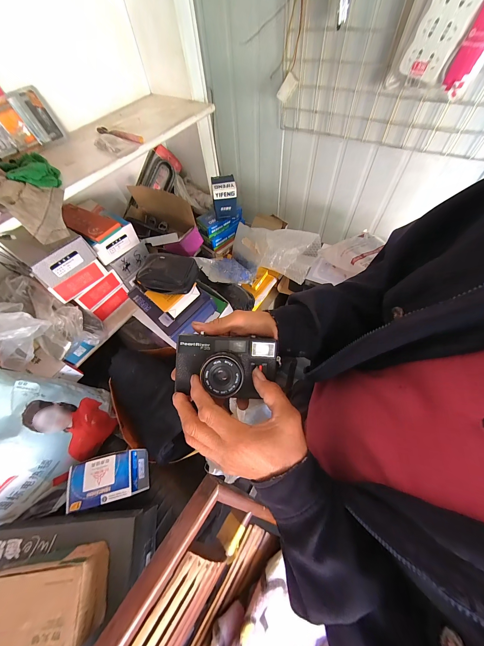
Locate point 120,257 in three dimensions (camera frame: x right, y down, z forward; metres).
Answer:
(-0.381, -0.205, 0.728)

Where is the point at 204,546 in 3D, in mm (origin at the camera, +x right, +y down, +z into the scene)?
(-73, 440, 457)

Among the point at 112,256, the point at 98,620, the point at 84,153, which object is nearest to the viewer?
the point at 98,620

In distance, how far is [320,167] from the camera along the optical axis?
73.1 centimetres

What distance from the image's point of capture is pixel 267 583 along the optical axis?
499 mm

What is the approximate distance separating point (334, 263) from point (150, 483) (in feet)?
2.592

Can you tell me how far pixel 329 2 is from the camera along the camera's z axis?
389mm

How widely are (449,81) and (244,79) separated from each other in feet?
1.529

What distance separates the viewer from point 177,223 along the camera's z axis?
841mm

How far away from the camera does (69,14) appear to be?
2.217 feet

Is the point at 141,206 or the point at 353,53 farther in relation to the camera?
the point at 141,206

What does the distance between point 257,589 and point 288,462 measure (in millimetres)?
496

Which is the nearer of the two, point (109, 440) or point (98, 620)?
point (98, 620)

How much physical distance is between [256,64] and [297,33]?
0.129m

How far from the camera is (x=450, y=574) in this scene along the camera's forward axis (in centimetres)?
14.4

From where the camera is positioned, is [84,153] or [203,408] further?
[84,153]

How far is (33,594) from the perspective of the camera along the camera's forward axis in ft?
1.158

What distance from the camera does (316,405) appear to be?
34.2 cm

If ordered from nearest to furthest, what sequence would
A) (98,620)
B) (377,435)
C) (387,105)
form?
(377,435)
(98,620)
(387,105)

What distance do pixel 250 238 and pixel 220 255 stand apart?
166 mm

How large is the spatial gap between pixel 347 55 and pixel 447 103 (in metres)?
0.231

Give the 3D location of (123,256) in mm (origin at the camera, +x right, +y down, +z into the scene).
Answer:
(-375, -212, 732)

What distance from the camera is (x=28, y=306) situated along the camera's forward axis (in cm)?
59.8
